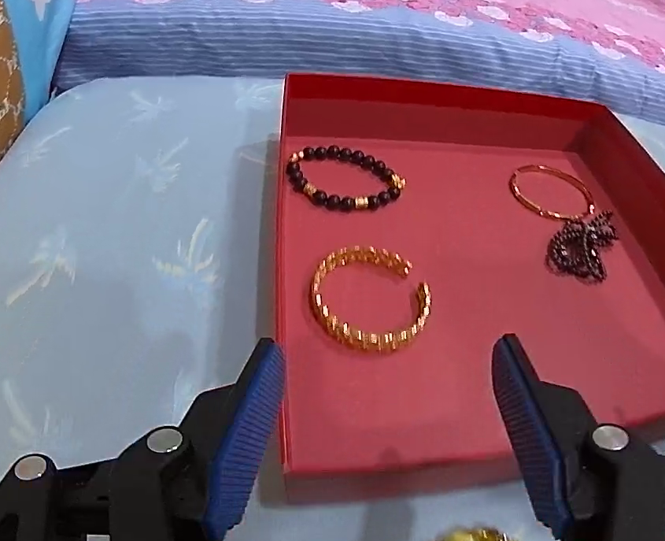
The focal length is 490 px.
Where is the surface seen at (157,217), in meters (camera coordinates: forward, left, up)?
(0.261, 0.100, 0.028)

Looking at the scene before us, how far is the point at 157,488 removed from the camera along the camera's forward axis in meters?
0.069

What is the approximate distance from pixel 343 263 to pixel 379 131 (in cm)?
11.6

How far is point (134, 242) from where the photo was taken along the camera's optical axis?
0.247 meters

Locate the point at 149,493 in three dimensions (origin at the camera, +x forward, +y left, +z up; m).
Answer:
(0.068, 0.030, -0.036)

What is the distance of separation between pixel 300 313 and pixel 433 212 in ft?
0.352

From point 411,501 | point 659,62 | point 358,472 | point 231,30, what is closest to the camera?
point 358,472

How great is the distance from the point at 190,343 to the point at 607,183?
29.5 centimetres

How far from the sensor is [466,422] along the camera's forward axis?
0.194m

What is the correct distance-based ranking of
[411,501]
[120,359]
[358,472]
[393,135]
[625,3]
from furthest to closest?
[625,3] → [393,135] → [120,359] → [411,501] → [358,472]

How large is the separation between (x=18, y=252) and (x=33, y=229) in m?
0.018

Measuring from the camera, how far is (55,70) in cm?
39.5

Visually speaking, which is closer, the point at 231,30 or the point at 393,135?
the point at 393,135

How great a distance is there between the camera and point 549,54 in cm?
40.4

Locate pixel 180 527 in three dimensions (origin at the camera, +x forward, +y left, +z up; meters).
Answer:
(0.068, 0.025, -0.042)

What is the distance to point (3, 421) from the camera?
0.172 metres

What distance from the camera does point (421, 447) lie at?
7.33 inches

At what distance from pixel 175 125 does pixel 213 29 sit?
4.97 inches

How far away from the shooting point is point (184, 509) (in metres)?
0.070

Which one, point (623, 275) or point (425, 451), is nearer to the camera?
point (425, 451)

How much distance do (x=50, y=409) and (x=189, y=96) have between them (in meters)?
0.257

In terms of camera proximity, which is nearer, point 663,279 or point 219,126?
point 663,279

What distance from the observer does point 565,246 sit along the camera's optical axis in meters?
0.263
